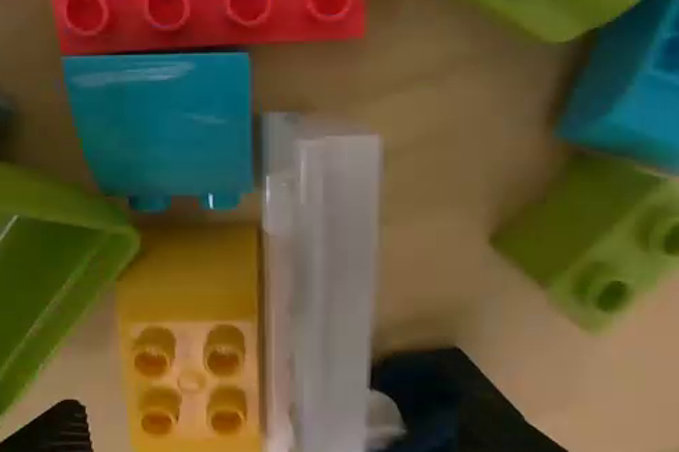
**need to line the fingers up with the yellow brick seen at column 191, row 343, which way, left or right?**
Left.

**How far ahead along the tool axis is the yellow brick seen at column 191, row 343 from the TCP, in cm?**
2.7 centimetres.

